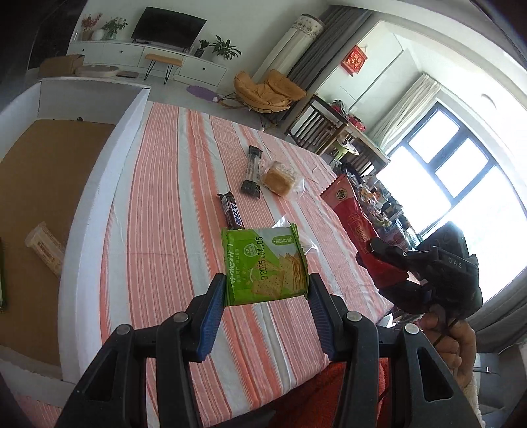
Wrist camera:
Query: Of the bagged cake and the green cracker packet at <264, 265>, is the green cracker packet at <264, 265> the one that isn't nearer the camera? Format: JSON
Result: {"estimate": "no"}
Query: Suppose we store range-from-camera for the bagged cake and the green cracker packet at <264, 265>. Which gets the maximum of the two ranges, the green cracker packet at <264, 265> or the bagged cake? Format: JSON
Result: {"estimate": "the bagged cake"}
